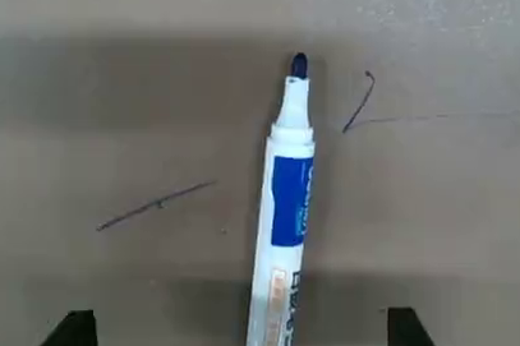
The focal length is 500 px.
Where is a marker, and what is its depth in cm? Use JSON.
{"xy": [290, 143], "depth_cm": 14.8}
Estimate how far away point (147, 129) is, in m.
0.161
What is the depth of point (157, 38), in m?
0.155
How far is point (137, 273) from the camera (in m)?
0.171
